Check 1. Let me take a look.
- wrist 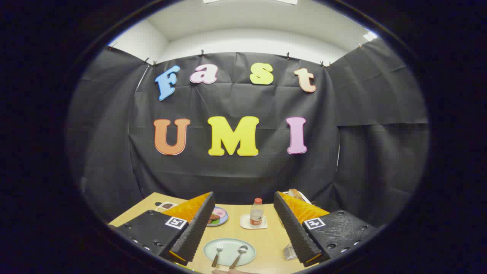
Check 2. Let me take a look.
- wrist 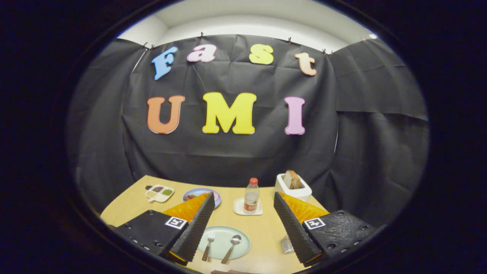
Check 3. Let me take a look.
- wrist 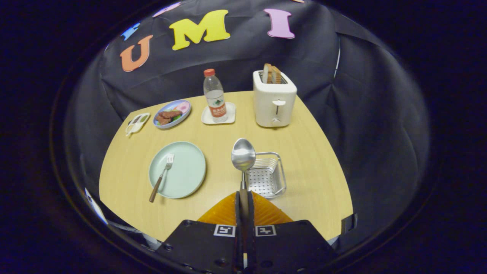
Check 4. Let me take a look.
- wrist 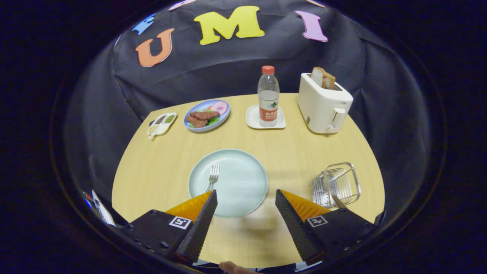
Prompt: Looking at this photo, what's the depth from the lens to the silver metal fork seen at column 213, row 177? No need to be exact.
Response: 312 millimeters

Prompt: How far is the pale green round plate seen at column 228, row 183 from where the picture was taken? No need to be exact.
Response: 298 millimeters

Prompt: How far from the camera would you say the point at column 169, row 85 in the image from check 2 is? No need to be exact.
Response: 683 millimeters

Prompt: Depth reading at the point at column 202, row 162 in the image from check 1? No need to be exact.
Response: 816 millimeters

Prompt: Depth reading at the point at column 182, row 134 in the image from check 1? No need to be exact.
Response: 799 millimeters

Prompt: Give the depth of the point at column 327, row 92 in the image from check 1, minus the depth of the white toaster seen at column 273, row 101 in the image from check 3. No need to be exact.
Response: 494 millimeters

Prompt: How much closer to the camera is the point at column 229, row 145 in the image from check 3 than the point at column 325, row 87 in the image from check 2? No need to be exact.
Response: 379 millimeters

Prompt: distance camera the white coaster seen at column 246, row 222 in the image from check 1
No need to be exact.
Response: 507 millimeters

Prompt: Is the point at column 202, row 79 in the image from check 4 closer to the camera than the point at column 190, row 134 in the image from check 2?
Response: yep

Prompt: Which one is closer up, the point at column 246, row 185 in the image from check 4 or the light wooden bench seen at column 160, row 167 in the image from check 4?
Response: the point at column 246, row 185 in the image from check 4

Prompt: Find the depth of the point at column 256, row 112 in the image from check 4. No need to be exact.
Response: 481 millimeters

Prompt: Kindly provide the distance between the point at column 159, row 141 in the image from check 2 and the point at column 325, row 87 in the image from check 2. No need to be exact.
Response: 1411 millimeters

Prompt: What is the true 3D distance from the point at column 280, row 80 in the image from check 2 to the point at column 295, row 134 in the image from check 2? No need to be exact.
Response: 465 millimeters

